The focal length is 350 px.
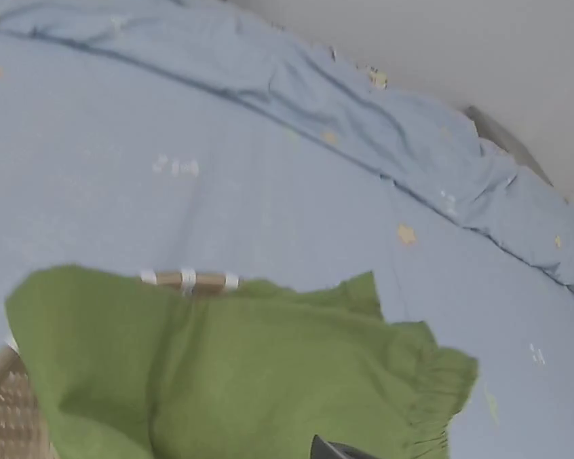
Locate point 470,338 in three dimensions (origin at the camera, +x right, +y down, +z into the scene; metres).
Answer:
(0.244, 0.129, 0.448)

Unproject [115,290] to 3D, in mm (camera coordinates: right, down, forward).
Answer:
(-74, 26, 139)

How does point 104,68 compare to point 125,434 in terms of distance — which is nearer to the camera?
point 125,434

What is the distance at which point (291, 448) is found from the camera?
5.69 inches

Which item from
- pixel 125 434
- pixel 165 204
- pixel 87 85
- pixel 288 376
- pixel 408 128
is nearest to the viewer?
pixel 125 434

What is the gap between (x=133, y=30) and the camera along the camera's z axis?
48.1 centimetres

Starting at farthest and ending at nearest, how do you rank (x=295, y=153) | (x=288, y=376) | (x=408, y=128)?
(x=408, y=128) → (x=295, y=153) → (x=288, y=376)

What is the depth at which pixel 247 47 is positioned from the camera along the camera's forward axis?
544mm

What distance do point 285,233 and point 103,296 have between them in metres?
0.267

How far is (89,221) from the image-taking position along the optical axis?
275 millimetres

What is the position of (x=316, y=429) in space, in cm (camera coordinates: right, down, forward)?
(1.8, 8.8, 14.9)

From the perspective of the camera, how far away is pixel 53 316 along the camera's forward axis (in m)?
0.110

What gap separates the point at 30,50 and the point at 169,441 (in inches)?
22.41

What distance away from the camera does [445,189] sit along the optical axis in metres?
0.633

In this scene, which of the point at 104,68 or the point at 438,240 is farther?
the point at 438,240

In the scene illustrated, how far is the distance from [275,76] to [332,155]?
0.152 meters

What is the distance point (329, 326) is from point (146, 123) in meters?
0.344

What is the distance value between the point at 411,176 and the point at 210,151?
13.84 inches

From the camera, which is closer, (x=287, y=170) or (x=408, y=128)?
(x=287, y=170)

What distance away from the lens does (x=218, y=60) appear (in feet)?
1.704

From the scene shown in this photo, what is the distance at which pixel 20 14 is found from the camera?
42.8 centimetres

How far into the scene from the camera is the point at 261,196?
40.8cm
